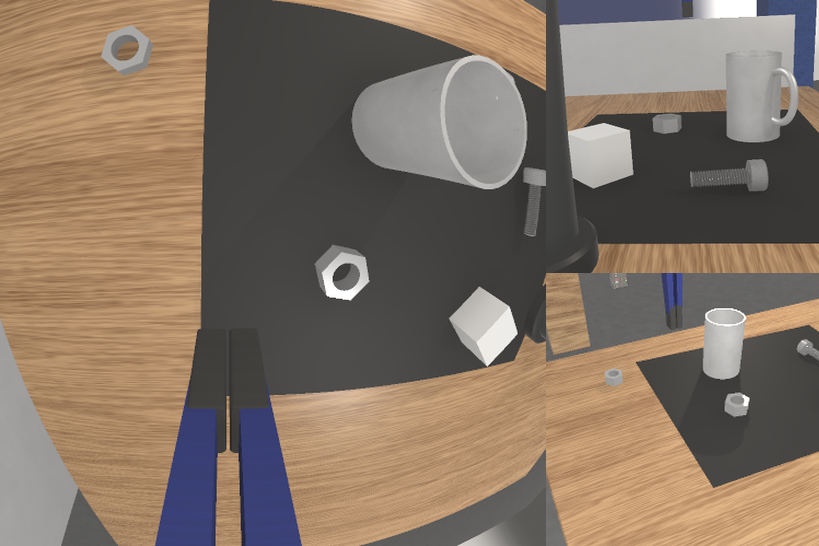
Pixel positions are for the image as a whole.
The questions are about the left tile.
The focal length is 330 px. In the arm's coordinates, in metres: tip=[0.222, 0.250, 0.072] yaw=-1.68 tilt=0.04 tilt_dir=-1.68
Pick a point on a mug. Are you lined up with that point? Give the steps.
Mug: pixel (473, 123)
Spot straight below the gripper: (218, 228)
Offset right in the picture ≈ 0.177 m
Offset up in the picture ≈ 0.094 m
Picture right, in the arm's axes = (cos(yaw), sin(yaw)) = (cos(-1.68), sin(-1.68)) = (-0.109, -0.994)
Picture up, in the arm's axes = (-sin(yaw), cos(yaw)) = (0.994, -0.109)
Move = offset right × picture right + offset up × picture up = 0.177 × (-0.109, -0.994) + 0.094 × (0.994, -0.109) = (0.074, -0.186) m
New position = tip + move = (0.222, 0.250) + (0.074, -0.186) = (0.296, 0.064) m
Length of the move = √(0.074² + (-0.186)²) = 0.200 m
Lined up (within 0.02 m)? 0.200 ≥ 0.02, so no
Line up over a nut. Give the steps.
Nut: pixel (351, 279)
Spot straight below the gripper: (218, 228)
Offset right in the picture ≈ 0.112 m
Offset up in the picture ≈ -0.043 m
Picture right, in the arm's axes = (cos(yaw), sin(yaw)) = (cos(-1.68), sin(-1.68)) = (-0.109, -0.994)
Picture up, in the arm's axes = (-sin(yaw), cos(yaw)) = (0.994, -0.109)
Move = offset right × picture right + offset up × picture up = 0.112 × (-0.109, -0.994) + (-0.043) × (0.994, -0.109) = (-0.055, -0.107) m
New position = tip + move = (0.222, 0.250) + (-0.055, -0.107) = (0.167, 0.143) m
Length of the move = √((-0.055)² + (-0.107)²) = 0.120 m
Already lined up (within 0.02 m)? 0.120 ≥ 0.02, so no
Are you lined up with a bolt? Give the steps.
Bolt: pixel (533, 208)
Spot straight below the gripper: (218, 228)
Offset right in the picture ≈ 0.332 m
Offset up in the picture ≈ 0.031 m
Picture right, in the arm's axes = (cos(yaw), sin(yaw)) = (cos(-1.68), sin(-1.68)) = (-0.109, -0.994)
Picture up, in the arm's axes = (-sin(yaw), cos(yaw)) = (0.994, -0.109)
Move = offset right × picture right + offset up × picture up = 0.332 × (-0.109, -0.994) + 0.031 × (0.994, -0.109) = (-0.005, -0.333) m
New position = tip + move = (0.222, 0.250) + (-0.005, -0.333) = (0.217, -0.083) m
Length of the move = √((-0.005)² + (-0.333)²) = 0.333 m
Lined up (within 0.02 m)? 0.333 ≥ 0.02, so no
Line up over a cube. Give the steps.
Cube: pixel (484, 325)
Spot straight below the gripper: (218, 228)
Offset right in the picture ≈ 0.260 m
Offset up in the picture ≈ -0.085 m
Picture right, in the arm's axes = (cos(yaw), sin(yaw)) = (cos(-1.68), sin(-1.68)) = (-0.109, -0.994)
Picture up, in the arm's axes = (-sin(yaw), cos(yaw)) = (0.994, -0.109)
Move = offset right × picture right + offset up × picture up = 0.260 × (-0.109, -0.994) + (-0.085) × (0.994, -0.109) = (-0.113, -0.249) m
New position = tip + move = (0.222, 0.250) + (-0.113, -0.249) = (0.109, 0.001) m
Length of the move = √((-0.113)² + (-0.249)²) = 0.273 m
Already lined up (within 0.02 m)? 0.273 ≥ 0.02, so no
